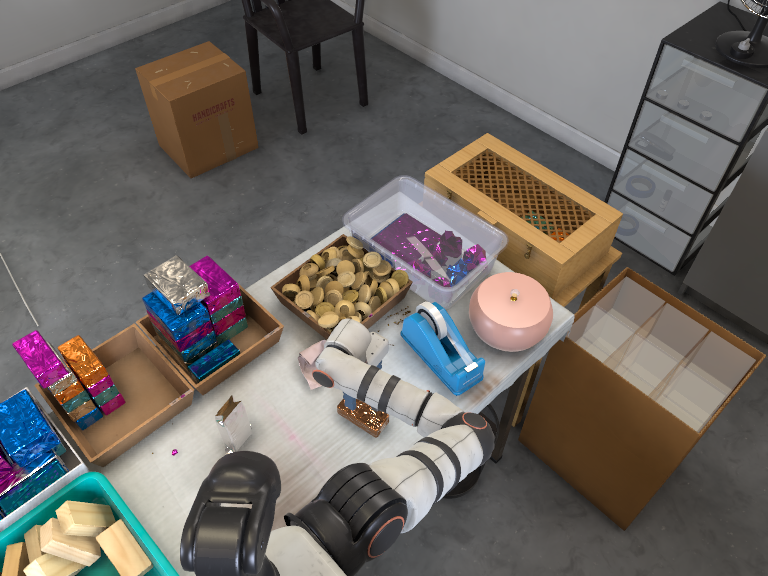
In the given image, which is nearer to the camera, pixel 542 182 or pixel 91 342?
pixel 542 182

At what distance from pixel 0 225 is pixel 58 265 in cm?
39.7

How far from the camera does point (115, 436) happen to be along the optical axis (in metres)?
1.398

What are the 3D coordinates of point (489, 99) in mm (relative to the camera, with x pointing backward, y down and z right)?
(-3474, -994, 556)

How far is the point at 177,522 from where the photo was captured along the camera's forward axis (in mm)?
1285

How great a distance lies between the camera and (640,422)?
5.525ft

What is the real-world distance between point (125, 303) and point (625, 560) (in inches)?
78.21

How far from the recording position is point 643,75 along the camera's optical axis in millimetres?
2760

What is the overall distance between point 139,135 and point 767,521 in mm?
3075

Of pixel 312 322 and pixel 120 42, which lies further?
pixel 120 42

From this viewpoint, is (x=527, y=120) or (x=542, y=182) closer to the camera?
(x=542, y=182)

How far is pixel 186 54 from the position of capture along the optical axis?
2971 millimetres

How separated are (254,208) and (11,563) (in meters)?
1.952

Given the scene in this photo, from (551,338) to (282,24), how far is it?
6.481ft

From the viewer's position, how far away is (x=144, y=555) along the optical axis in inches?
47.64

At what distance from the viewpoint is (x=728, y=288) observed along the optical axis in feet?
7.950

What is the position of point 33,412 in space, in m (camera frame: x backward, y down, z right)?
(-1.282, 0.242, -0.682)

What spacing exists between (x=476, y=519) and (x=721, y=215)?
1333mm

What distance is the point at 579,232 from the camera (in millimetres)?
1713

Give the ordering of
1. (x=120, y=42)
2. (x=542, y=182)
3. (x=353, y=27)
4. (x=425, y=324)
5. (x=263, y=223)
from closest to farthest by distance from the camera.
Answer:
(x=425, y=324)
(x=542, y=182)
(x=263, y=223)
(x=353, y=27)
(x=120, y=42)

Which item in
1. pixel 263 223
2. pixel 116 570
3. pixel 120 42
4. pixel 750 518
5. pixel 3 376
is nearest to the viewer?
pixel 116 570

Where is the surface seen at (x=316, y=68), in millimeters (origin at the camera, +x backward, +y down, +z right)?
(-3633, -1210, -372)

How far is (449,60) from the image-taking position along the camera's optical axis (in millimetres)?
3549
